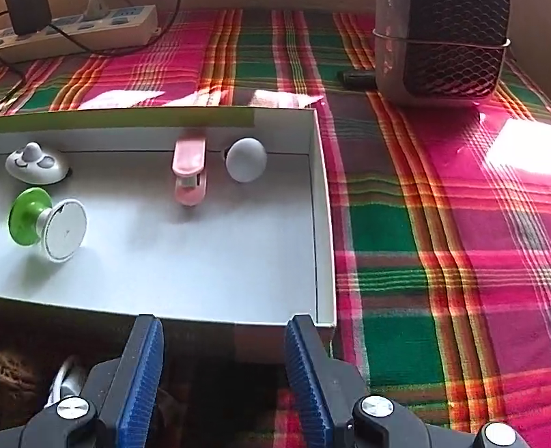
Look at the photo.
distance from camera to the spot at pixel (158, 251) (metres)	0.213
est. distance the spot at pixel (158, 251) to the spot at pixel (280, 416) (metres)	0.105
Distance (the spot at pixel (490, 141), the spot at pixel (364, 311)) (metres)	0.201
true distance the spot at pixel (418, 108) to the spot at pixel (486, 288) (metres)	0.177
